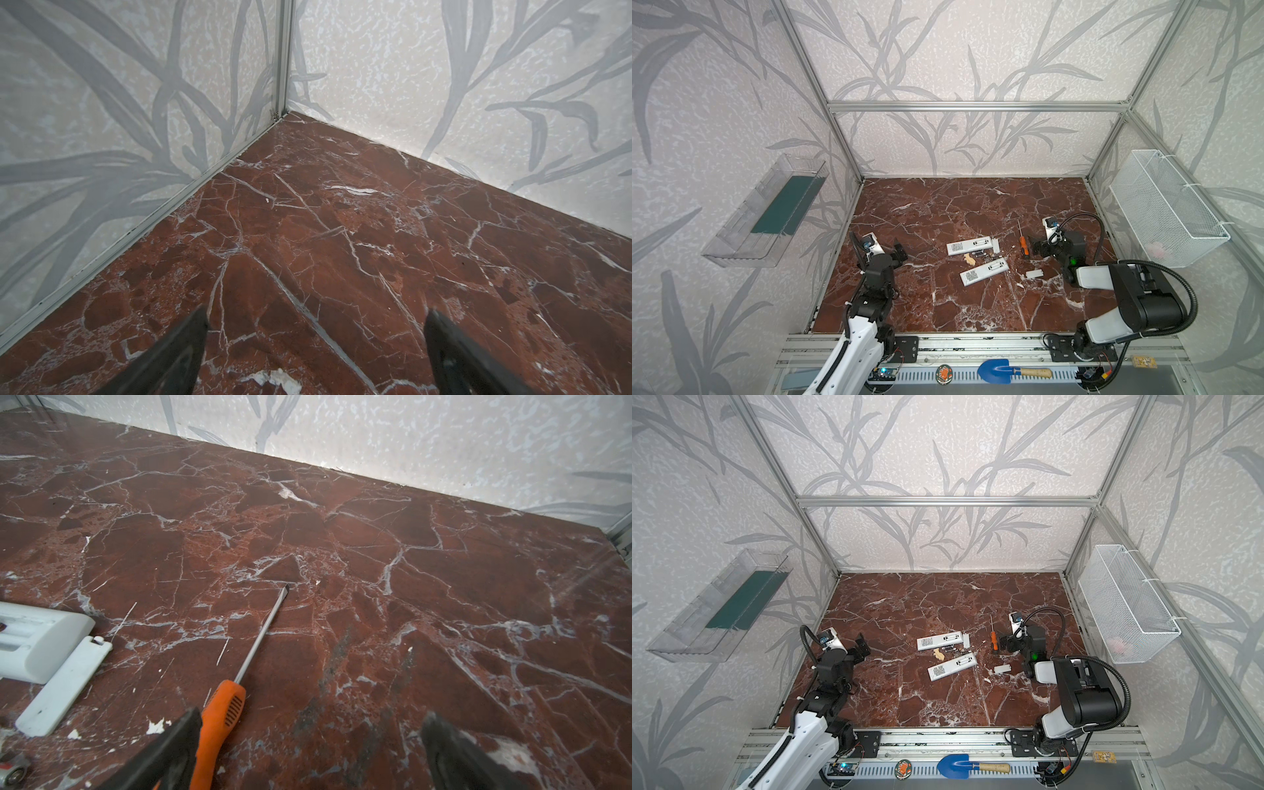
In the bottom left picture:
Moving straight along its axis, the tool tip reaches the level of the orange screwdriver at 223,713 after 3 cm.
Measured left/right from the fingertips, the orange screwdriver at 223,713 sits 5 cm to the left.
